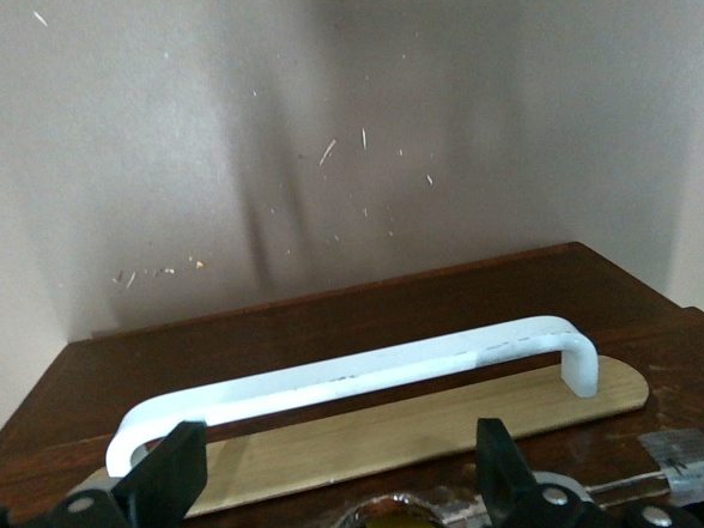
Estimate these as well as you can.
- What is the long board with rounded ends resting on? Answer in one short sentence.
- It is resting on a dark brown wooden surface.
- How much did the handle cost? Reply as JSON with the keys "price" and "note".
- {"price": null, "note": "The price can't be told from the photo."}
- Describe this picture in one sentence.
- A white handle on a long, light-coloured board with rounded ends sits on a dark brown wooden surface in front of a scuffed, greyish wall, with dark gripper fingers at the bottom edge.
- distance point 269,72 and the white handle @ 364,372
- Approximately 17.4 cm.
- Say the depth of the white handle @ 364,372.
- Approximately 16.4 cm.
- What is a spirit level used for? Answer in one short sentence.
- It is used to check whether a surface is perfectly horizontal or vertical.
